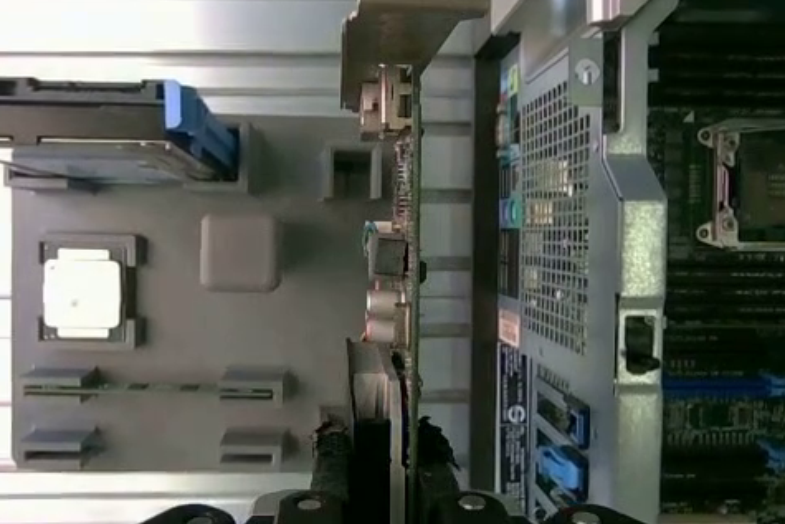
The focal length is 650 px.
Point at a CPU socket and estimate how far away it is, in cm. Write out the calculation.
Position in the image: (784, 174)
Edges: (780, 119), (780, 250)
Span in the image = 250 − 119 = 131 px
Physical span ≈ 7.5 cm
Depth = focal length × physical span / span in the image = 650 × 7.5 / 131 = 37.2 cm
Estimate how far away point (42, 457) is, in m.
0.353
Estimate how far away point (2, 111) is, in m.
0.223
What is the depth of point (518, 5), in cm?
28.7
